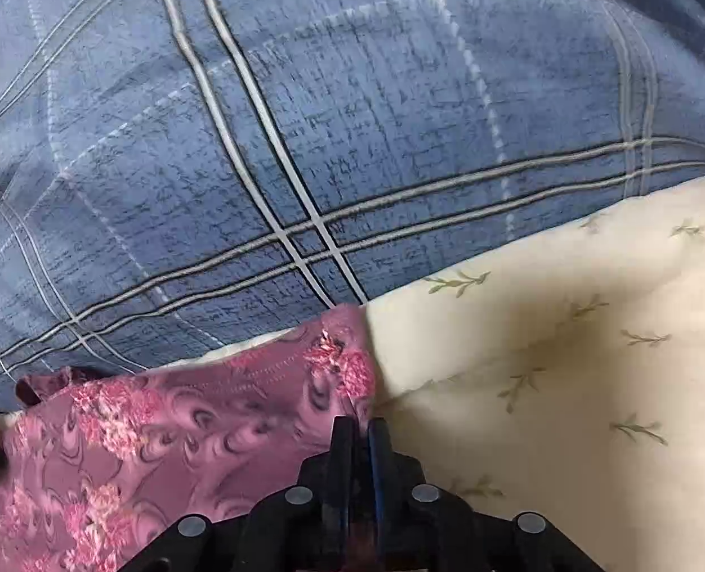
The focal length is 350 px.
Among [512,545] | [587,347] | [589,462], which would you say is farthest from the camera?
[587,347]

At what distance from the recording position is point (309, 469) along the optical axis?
0.086 meters

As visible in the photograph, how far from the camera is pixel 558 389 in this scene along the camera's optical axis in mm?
106

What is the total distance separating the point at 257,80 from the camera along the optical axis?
92 mm

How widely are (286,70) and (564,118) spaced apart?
9.1cm

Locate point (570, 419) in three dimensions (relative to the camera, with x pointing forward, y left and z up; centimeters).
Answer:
(9.8, -7.8, -4.5)

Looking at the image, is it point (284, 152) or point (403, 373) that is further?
point (403, 373)

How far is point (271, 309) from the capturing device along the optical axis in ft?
0.458

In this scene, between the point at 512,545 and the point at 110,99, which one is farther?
the point at 110,99

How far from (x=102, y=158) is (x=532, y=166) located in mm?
158

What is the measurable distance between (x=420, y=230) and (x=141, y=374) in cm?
15.7

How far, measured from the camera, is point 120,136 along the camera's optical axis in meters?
0.097

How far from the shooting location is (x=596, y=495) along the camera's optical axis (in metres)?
0.077

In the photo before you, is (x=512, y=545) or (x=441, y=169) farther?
(x=441, y=169)

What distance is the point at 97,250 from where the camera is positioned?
12.1 cm

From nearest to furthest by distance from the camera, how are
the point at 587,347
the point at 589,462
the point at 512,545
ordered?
1. the point at 512,545
2. the point at 589,462
3. the point at 587,347

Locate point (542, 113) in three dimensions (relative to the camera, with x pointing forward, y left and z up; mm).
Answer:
(93, -62, 60)

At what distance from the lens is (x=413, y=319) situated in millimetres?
131

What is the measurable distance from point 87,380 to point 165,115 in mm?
164

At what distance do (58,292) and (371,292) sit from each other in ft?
0.523

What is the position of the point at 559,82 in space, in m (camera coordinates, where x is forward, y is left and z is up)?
(0.085, -0.067, 0.071)

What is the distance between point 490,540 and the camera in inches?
2.26

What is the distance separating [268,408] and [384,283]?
0.068m
